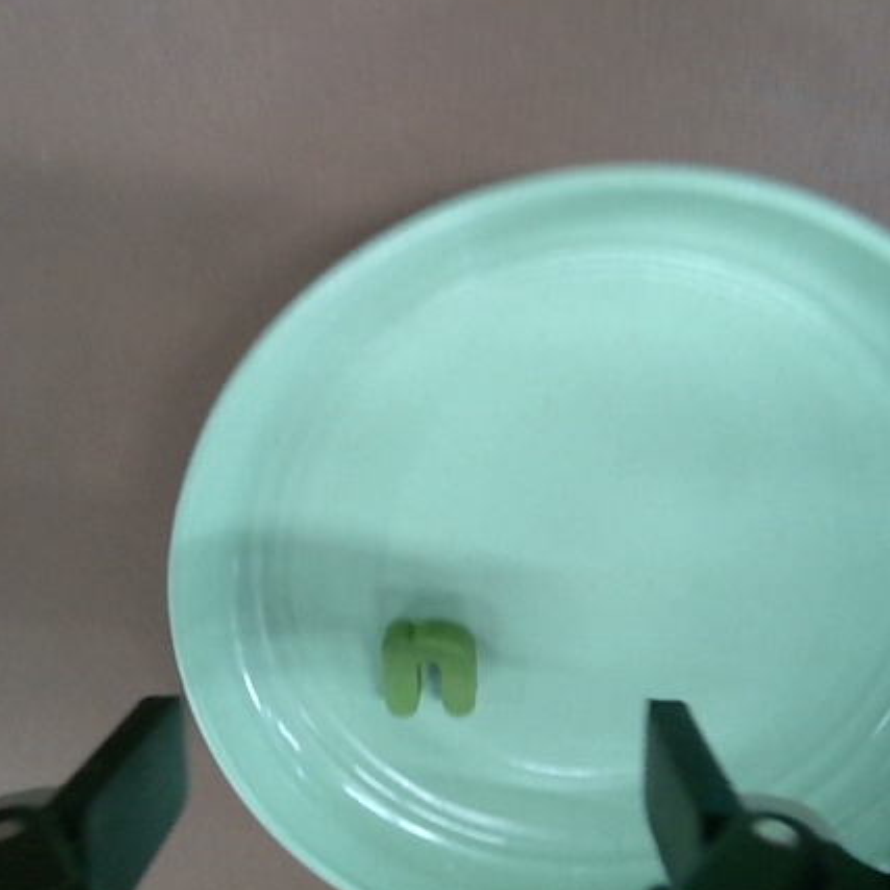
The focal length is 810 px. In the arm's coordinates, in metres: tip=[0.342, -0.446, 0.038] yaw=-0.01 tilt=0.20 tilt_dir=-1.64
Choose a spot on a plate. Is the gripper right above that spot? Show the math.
Plate: pixel (432, 665)
Spot straight below the gripper: (425, 650)
Offset right in the picture ≈ 0.001 m
Offset up in the picture ≈ -0.010 m
Picture right, in the arm's axes = (cos(yaw), sin(yaw)) = (cos(-0.01), sin(-0.01)) = (1.000, -0.010)
Picture up, in the arm's axes = (-sin(yaw), cos(yaw)) = (0.010, 1.000)
Move = offset right × picture right + offset up × picture up = 0.001 × (1.000, -0.010) + (-0.010) × (0.010, 1.000) = (0.001, -0.010) m
Goal = tip + move = (0.342, -0.446) + (0.001, -0.010) = (0.343, -0.456) m
Distance to move = √(0.001² + (-0.010)²) = 0.010 m
Lined up (within 0.02 m)? 0.010 < 0.02, so yes
